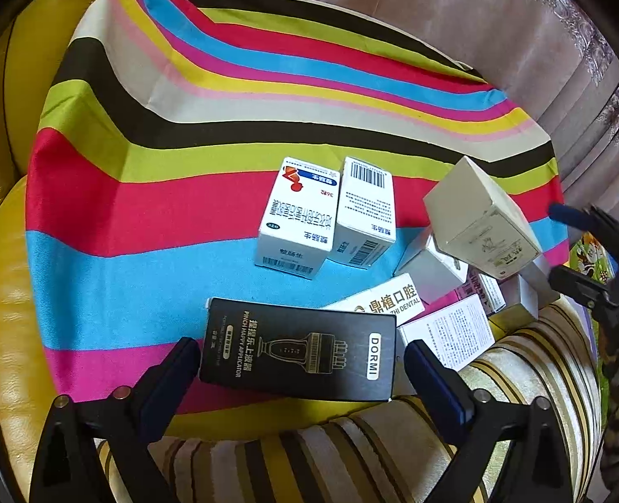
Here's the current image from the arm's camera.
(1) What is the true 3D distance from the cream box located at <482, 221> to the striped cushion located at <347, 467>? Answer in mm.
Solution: Approximately 146 mm
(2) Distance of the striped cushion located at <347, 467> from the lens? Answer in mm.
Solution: Approximately 77 mm
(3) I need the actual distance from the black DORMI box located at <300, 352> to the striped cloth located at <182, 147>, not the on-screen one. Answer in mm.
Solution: Approximately 203 mm
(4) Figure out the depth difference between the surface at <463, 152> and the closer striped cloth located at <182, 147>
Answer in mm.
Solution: Approximately 177 mm
